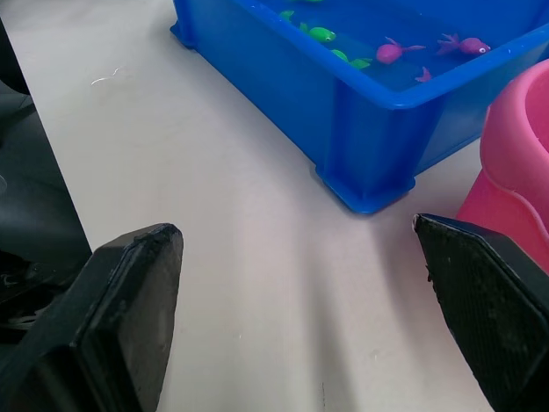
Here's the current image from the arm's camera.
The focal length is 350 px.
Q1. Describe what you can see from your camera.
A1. A blue container holding small green and pink toy sea creatures sits on a pale surface. Part of a rounded pink object is at the right edge. Two dark gripper jaws reach in from the lower left and lower right, with empty surface between them.

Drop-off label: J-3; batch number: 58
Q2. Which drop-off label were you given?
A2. The drop-off label is J-3.

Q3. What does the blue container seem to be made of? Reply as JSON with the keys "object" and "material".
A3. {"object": "blue container", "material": "plastic"}

Q4. Identify the one closer to the camera: the spot seen at [520, 162] or point [434, 100].
A4. The spot seen at [520, 162]

Q5. I'd like the distance from the camera to point [183, 203].
A5. 8.6 in

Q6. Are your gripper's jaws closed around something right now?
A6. No, the jaws are open with nothing held between them.

